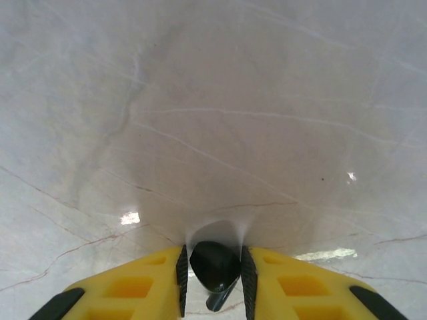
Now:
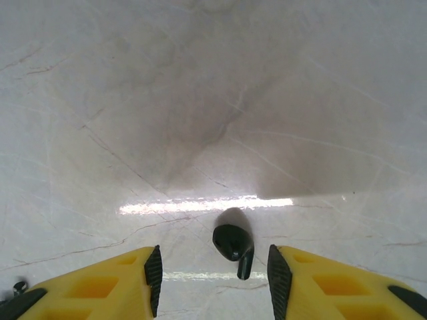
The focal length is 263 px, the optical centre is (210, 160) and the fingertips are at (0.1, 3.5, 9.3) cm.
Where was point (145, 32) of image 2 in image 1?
out of view
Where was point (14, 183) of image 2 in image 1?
out of view
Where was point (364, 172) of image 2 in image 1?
[332, 149]
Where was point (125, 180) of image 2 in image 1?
[22, 197]
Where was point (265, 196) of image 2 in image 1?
[204, 197]
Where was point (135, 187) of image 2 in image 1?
[37, 205]
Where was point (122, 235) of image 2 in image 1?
[42, 266]
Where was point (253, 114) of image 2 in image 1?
[159, 86]
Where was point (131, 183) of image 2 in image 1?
[32, 200]
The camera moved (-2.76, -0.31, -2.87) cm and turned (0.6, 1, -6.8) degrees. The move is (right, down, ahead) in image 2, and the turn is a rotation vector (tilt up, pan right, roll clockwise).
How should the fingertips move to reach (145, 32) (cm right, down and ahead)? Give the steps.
Same point in image 1: out of view, so can't triangulate
Depth ≈ 8.8 cm
Right of the camera = (x - centre x) * depth / focal length = (145 - 210) * 8.8 / 263 = -2.2 cm
Down from the camera = (y - centre y) * depth / focal length = (32 - 160) * 8.8 / 263 = -4.3 cm
Offset = (right, down, depth) - fingertips = (-2.2, -4.3, 8.8) - (0.1, 3.5, 9.3) = (-2.3, -7.8, -0.5) cm
Would the fingertips close on that exact spot? no
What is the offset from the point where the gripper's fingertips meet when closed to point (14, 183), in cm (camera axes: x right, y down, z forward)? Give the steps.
Same point in image 1: out of view, so can't triangulate
Depth ≈ 11.9 cm
Right of the camera = (x - centre x) * depth / focal length = (14 - 210) * 11.9 / 263 = -8.9 cm
Down from the camera = (y - centre y) * depth / focal length = (183 - 160) * 11.9 / 263 = 1.0 cm
Offset = (right, down, depth) - fingertips = (-8.9, 1.0, 11.9) - (0.1, 3.5, 9.3) = (-9.0, -2.5, 2.6) cm
Would the fingertips close on that exact spot? no
